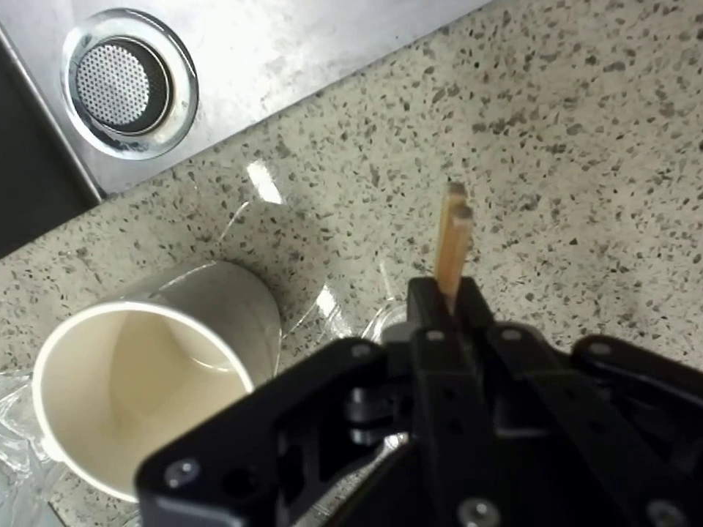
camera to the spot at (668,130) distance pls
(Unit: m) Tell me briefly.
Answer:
Depth: 0.244m.
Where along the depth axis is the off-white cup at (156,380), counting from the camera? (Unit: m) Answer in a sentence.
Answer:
It's about 0.268m away.
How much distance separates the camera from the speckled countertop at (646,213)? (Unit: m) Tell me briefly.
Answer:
0.256m, roughly.
